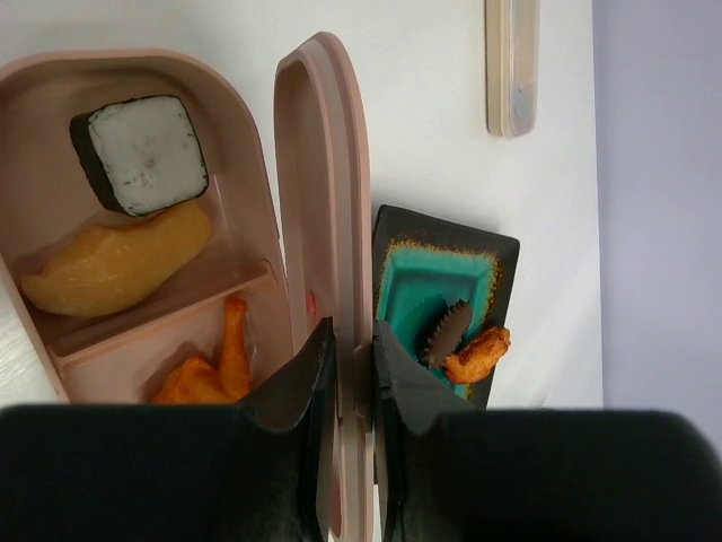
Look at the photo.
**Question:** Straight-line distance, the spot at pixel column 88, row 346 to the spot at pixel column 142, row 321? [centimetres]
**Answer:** 2.3

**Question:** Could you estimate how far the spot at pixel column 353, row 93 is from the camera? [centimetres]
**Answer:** 10.5

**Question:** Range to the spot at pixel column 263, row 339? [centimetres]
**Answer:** 23.1

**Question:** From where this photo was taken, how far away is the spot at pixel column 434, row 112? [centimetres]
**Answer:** 33.6

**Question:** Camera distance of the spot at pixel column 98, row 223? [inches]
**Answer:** 7.2

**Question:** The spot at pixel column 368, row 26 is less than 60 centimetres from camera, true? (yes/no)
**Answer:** Yes.

